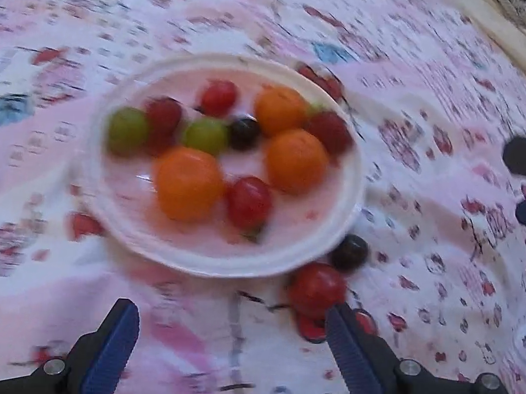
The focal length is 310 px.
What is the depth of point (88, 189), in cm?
16.5
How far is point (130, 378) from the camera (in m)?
0.140
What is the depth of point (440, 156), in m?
0.238
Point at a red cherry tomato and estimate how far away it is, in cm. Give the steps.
Position in the image: (217, 100)
Opposite edges: (200, 95), (236, 100)
Apparent size = √((236 − 200)² + (100 − 95)²) = 36 px
Actual size ≈ 2.8 cm
Distance from the camera = focal length × actual size / apparent size = 310 × 2.8 / 36 = 24.1 cm
